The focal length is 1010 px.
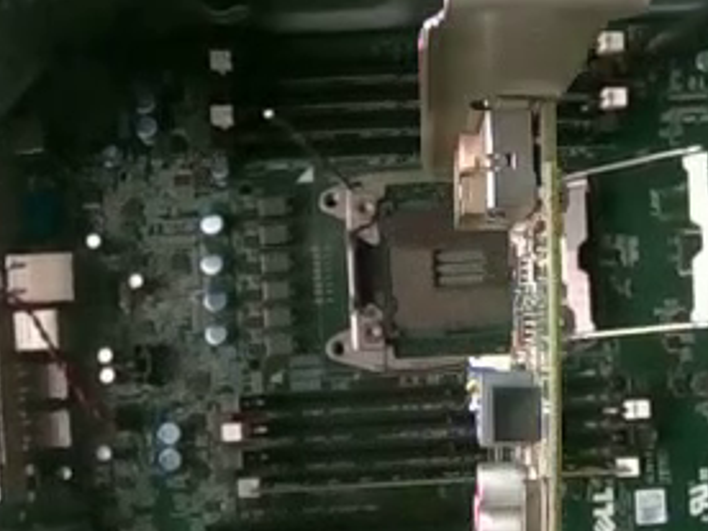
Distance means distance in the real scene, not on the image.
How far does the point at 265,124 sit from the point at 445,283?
91 mm

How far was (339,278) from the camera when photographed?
1.277 feet

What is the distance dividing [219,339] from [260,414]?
32 millimetres

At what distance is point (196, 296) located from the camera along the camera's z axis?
1.287 feet

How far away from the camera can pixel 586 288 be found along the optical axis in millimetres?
369

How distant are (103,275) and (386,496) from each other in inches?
5.35

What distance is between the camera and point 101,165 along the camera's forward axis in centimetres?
40.2

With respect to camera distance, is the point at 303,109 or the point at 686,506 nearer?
the point at 686,506

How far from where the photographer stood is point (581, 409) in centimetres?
37.5

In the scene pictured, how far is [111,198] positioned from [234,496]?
12.2 centimetres

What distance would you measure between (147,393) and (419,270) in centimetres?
11.3

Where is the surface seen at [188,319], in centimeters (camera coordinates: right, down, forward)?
(-6.2, 2.1, 39.1)

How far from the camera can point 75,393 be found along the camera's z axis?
38.0cm

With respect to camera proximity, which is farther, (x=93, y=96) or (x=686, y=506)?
(x=93, y=96)

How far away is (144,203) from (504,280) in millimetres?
140

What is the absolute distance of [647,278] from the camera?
382 mm

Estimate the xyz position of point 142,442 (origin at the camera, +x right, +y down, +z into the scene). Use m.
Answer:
(-0.080, 0.068, 0.386)

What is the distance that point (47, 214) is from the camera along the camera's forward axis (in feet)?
1.30

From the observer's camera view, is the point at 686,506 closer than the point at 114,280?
Yes

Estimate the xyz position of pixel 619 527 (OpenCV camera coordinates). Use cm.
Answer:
(10.1, 10.0, 37.0)

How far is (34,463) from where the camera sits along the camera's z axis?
372mm
